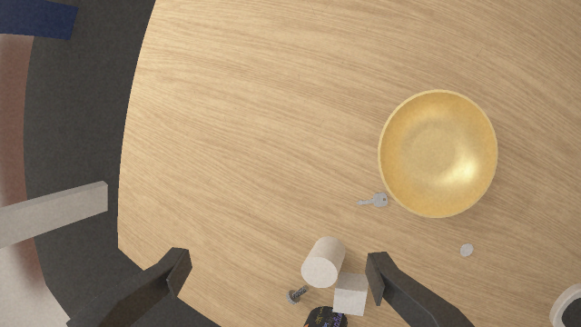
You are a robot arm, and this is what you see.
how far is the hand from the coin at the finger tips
0.302 meters
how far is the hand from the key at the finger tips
0.228 meters
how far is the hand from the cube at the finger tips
0.236 meters
